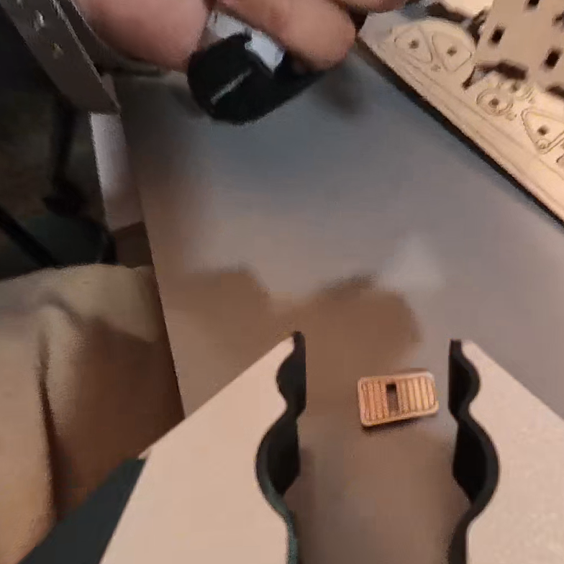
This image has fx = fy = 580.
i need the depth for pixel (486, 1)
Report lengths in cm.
Around 23.8 cm.
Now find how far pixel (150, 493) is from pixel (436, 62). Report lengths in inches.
My estimate is 7.7 in.
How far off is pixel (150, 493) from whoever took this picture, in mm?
Roughly 86 mm.
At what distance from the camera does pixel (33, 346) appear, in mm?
About 309 mm from the camera.
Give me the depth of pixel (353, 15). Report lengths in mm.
Depth: 215 mm.
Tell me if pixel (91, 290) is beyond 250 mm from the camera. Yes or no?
Yes
